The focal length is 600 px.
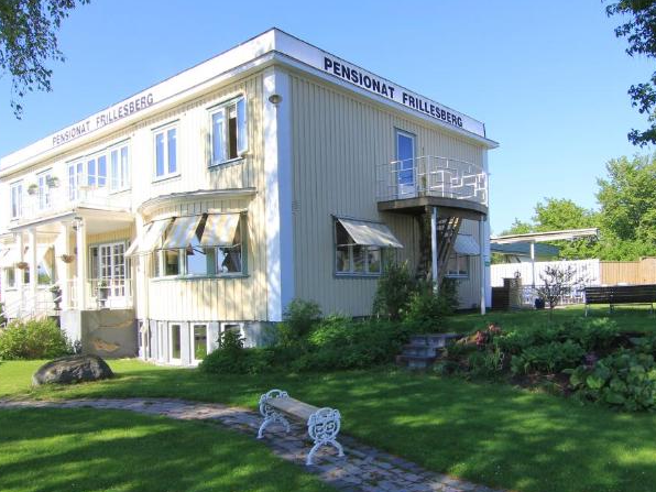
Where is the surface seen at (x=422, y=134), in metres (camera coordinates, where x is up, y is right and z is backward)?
(3.69, 3.18, -20.08)

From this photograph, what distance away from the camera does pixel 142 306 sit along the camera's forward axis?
63.9ft

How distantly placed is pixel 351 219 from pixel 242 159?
337 centimetres

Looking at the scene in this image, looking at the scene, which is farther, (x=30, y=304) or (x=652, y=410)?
(x=30, y=304)

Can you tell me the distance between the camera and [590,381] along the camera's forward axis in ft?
26.3

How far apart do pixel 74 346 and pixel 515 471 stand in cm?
1639

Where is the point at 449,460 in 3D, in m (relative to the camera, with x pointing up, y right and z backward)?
(-2.20, 1.25, -5.93)

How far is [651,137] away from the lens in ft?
31.3

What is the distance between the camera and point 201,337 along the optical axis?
1654cm

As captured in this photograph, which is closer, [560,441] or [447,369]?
[560,441]

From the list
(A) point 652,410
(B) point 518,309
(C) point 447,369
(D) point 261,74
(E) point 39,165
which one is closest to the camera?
(A) point 652,410

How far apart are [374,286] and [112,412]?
31.1 ft

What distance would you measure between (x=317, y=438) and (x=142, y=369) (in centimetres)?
991

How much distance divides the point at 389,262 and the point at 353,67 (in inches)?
221

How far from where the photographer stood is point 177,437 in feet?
23.6

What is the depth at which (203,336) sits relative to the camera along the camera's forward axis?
651 inches

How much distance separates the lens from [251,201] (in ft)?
51.8

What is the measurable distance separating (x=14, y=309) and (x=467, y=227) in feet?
56.9

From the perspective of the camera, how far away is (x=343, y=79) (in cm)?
1683

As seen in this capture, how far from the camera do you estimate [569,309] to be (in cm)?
2071

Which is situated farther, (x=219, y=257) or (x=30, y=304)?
(x=30, y=304)

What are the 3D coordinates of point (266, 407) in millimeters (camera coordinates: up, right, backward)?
(-2159, -802, -7901)

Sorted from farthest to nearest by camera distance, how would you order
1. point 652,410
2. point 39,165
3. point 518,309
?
1. point 39,165
2. point 518,309
3. point 652,410
